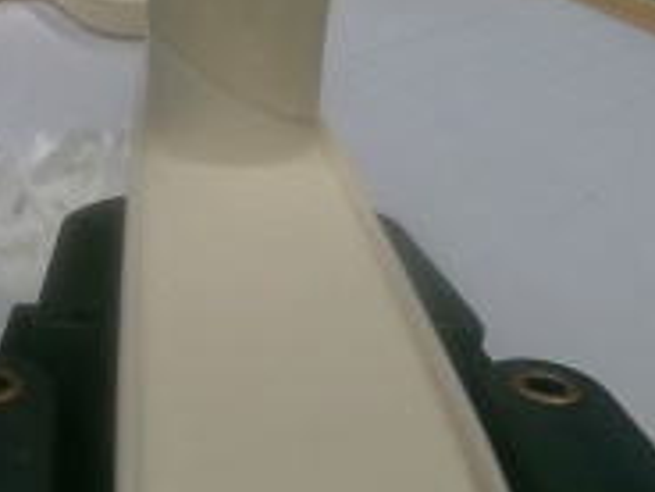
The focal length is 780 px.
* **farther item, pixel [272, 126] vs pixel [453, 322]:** Pixel [272, 126]
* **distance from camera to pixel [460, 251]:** 266 mm
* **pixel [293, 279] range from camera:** 88 mm
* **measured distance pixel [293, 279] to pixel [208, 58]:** 38 mm
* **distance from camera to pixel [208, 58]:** 107 mm
